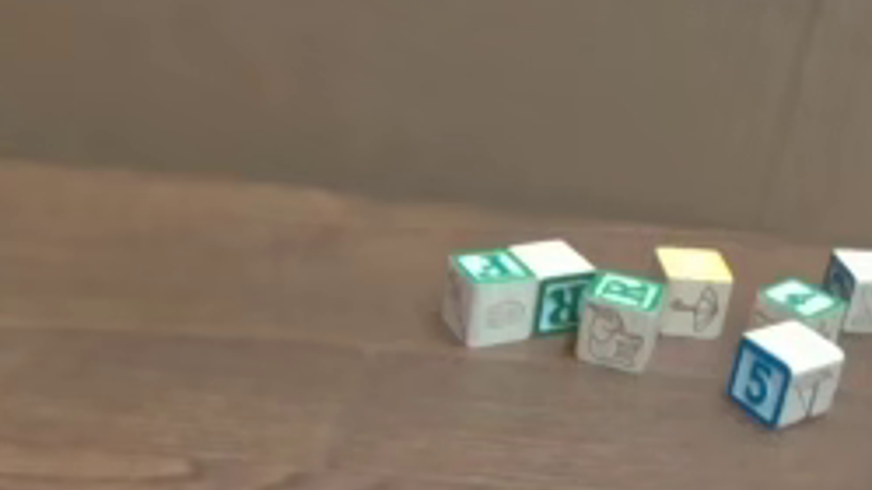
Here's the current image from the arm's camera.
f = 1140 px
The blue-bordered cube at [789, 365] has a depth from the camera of 443mm.
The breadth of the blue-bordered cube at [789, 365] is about 40mm.
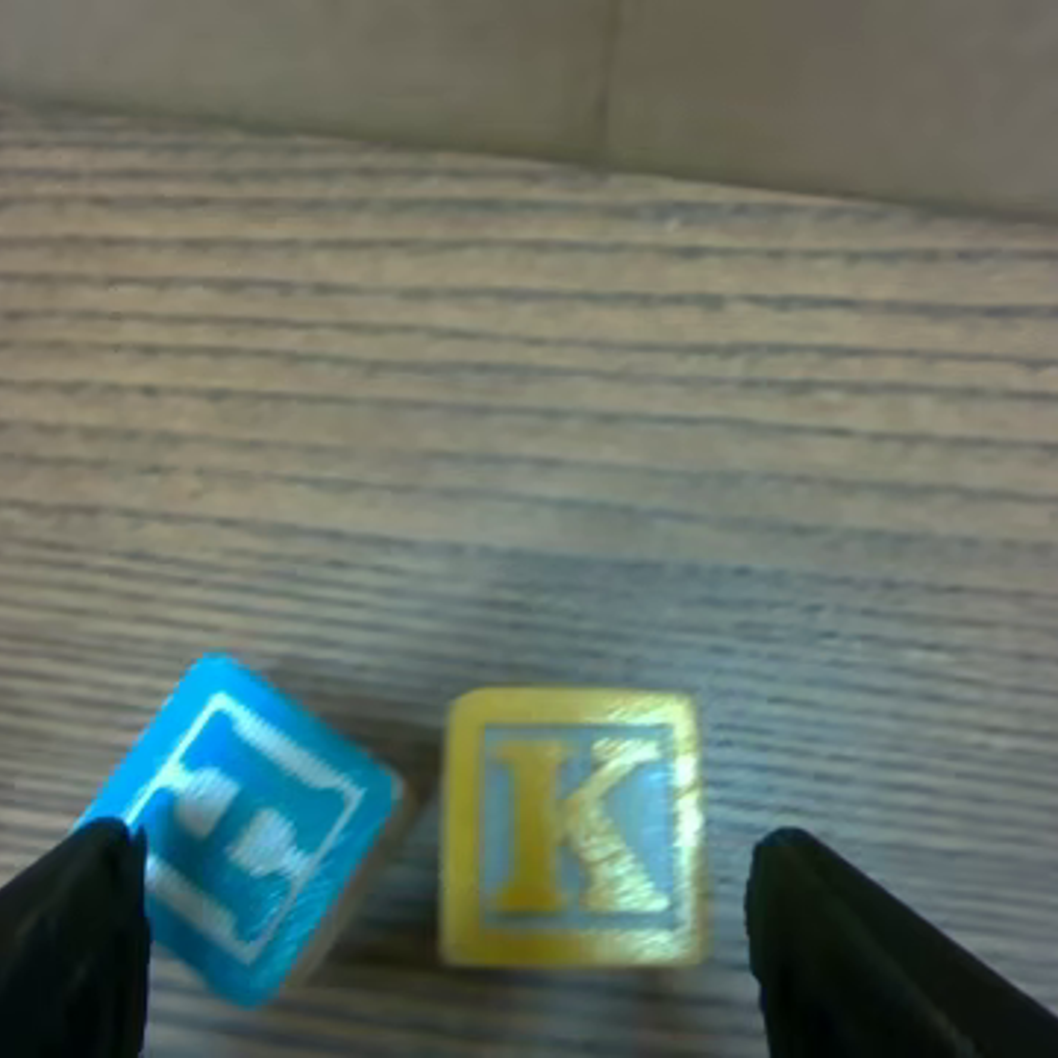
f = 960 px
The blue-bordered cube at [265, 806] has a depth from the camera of 111mm.
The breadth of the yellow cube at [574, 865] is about 30mm.
